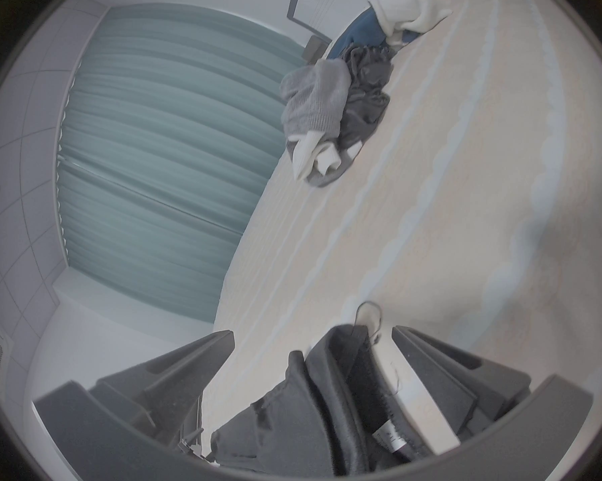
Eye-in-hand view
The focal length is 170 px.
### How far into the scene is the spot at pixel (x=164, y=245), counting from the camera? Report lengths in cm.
approx. 154.9 centimetres

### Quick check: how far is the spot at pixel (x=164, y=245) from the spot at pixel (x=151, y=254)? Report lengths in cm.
approx. 22.7 centimetres

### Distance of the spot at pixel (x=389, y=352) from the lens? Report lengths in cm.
approx. 9.4 centimetres

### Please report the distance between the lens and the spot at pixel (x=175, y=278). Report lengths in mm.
approx. 1755 millimetres

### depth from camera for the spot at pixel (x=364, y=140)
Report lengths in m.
approx. 0.210 metres

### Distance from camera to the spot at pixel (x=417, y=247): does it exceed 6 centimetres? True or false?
true

